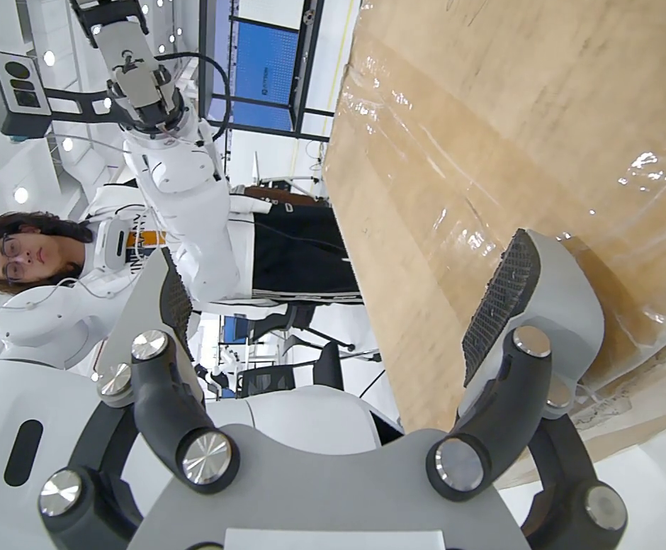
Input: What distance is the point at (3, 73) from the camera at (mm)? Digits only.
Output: 261
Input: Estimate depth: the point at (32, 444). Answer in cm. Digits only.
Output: 40
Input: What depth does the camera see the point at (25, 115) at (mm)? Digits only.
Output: 269
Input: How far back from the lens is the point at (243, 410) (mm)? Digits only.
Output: 541
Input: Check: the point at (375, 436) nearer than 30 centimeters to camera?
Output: No
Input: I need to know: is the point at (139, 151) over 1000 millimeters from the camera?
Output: No
